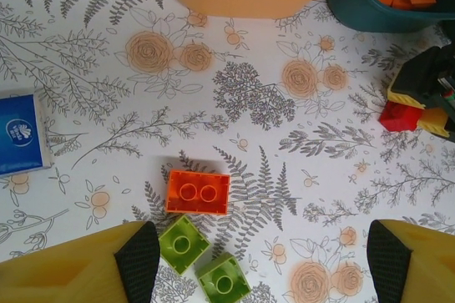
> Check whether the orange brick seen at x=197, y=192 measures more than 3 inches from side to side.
No
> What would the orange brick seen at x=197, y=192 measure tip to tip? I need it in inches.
1.9
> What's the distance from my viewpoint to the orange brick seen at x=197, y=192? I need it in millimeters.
256
